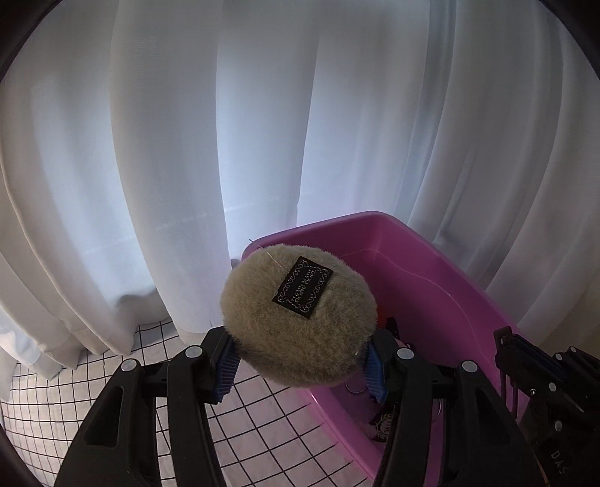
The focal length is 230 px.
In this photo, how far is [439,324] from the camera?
0.30 m

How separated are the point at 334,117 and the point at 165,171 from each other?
0.23 meters

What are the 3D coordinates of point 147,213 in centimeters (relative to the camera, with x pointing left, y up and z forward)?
(13.6, 3.3, 17.2)

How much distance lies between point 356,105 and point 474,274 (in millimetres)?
407

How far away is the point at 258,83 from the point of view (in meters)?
0.20

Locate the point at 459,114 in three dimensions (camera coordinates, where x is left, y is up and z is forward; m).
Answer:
(-0.276, 0.235, 0.274)

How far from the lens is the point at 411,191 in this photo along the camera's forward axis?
43.3cm

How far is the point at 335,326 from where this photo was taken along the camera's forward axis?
0.263ft

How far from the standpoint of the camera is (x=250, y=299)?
0.09 metres

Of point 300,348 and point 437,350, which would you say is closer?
point 300,348

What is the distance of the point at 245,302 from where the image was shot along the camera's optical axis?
0.09m

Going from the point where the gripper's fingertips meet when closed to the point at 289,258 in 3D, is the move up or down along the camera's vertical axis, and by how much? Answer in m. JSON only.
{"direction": "up", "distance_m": 0.031}

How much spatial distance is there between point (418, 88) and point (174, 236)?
385mm

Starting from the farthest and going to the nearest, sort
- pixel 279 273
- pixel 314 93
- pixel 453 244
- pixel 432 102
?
pixel 453 244 → pixel 432 102 → pixel 314 93 → pixel 279 273

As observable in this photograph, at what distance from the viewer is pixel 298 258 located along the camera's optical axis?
0.10 metres

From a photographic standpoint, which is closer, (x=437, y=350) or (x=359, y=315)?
(x=359, y=315)

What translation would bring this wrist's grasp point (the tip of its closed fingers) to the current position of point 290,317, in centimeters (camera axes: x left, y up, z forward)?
(0.3, 1.0, -4.8)

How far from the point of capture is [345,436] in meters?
0.12

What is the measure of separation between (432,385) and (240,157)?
28.8cm

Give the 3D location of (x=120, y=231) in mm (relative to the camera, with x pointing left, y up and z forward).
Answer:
(242, 26, 241)

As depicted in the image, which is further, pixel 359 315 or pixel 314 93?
pixel 314 93

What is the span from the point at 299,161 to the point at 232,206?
112 mm

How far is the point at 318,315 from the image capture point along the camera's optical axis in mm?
82

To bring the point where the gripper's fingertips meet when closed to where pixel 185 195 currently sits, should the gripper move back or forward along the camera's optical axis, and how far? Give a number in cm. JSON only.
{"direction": "forward", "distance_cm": 5.3}

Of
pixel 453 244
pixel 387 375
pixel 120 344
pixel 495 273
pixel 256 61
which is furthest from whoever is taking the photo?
pixel 453 244

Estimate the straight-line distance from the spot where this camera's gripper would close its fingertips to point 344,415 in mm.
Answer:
90

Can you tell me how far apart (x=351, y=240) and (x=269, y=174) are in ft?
0.55
